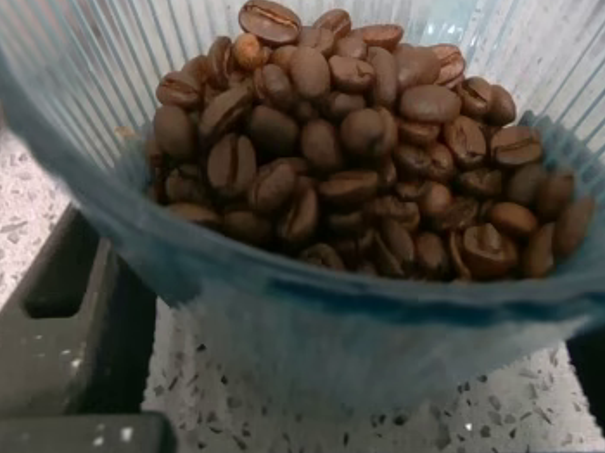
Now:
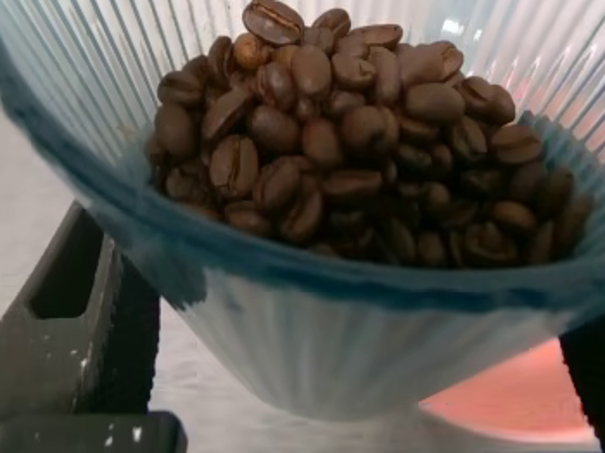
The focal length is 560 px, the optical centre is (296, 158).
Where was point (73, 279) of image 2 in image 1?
on the gripper
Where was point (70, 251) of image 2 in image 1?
on the gripper
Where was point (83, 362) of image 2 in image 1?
on the gripper
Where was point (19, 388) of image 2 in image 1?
on the gripper
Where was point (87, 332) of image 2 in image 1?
on the gripper
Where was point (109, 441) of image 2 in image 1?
on the gripper
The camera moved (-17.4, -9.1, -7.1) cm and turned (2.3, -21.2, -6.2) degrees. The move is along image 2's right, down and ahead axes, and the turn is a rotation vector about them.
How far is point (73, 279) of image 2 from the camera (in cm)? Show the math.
Same point in image 1: it moves with the camera, so can't triangulate
Estimated depth ≈ 8.5 cm
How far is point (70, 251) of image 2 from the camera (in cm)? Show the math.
Same point in image 1: it moves with the camera, so can't triangulate
Estimated depth ≈ 8.8 cm
